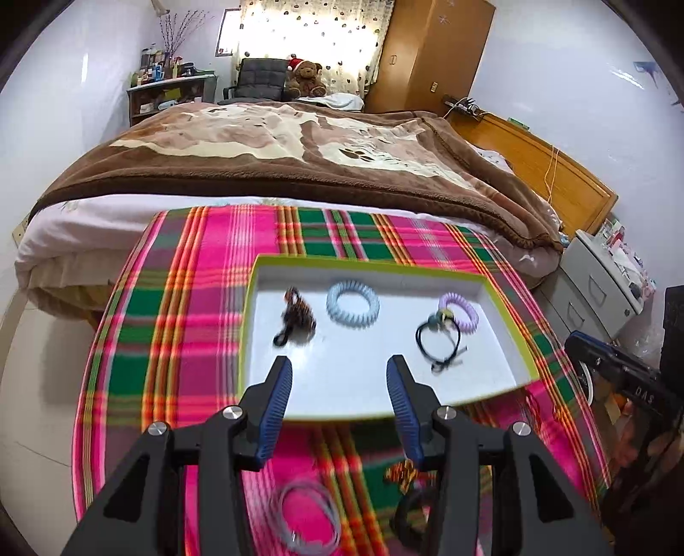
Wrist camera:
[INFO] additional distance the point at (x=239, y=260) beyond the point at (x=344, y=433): 3.9 inches.
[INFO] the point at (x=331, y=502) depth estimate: 5.4 inches.
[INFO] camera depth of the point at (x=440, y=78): 54.1 inches.
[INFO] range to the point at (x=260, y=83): 64.5 inches.
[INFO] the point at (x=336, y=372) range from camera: 8.2 inches.
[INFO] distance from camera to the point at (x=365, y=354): 8.8 inches.
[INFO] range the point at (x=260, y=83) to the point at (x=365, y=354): 95.9 inches.
